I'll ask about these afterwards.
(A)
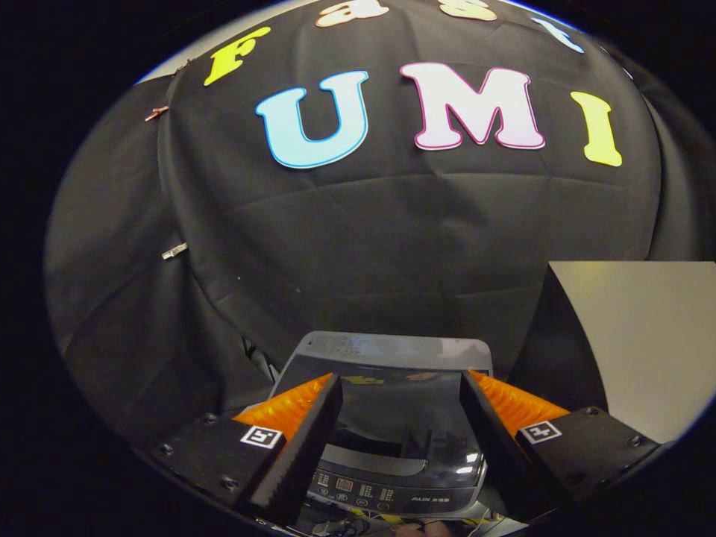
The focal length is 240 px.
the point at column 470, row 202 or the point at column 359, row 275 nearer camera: point at column 470, row 202
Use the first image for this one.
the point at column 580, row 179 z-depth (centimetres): 42
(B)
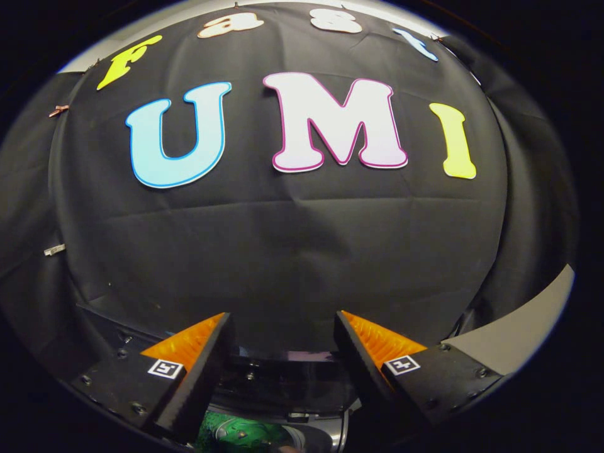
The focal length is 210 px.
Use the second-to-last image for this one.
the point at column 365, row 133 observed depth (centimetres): 53
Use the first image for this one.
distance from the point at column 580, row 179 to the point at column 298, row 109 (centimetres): 81
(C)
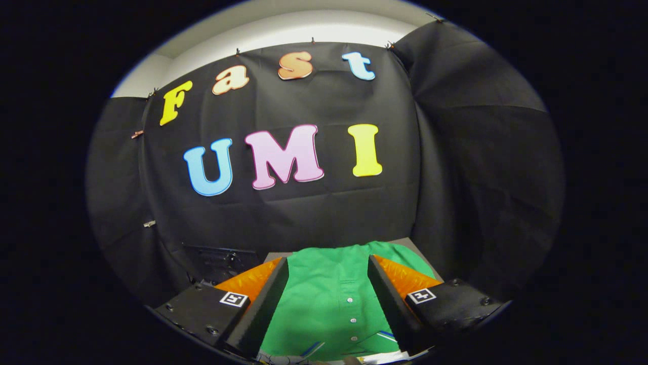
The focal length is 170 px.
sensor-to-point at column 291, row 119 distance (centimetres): 75
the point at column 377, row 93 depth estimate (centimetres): 74
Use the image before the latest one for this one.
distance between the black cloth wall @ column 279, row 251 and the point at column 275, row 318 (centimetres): 24
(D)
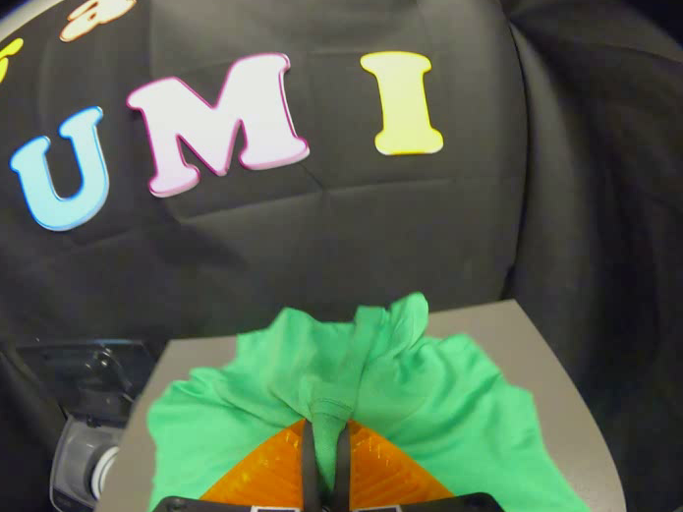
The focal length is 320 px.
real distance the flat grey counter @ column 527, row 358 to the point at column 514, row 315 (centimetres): 7
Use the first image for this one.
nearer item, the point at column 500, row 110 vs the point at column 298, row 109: point at column 500, row 110
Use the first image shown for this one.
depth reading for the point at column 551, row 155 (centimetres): 43
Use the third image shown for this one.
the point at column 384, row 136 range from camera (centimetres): 80
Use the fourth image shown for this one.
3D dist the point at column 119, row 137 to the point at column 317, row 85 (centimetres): 46
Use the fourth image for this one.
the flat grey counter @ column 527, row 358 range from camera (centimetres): 24
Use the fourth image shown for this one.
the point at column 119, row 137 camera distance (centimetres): 56
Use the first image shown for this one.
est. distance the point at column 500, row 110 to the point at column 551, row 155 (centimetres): 19
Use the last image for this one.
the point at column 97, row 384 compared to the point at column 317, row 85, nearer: point at column 97, row 384
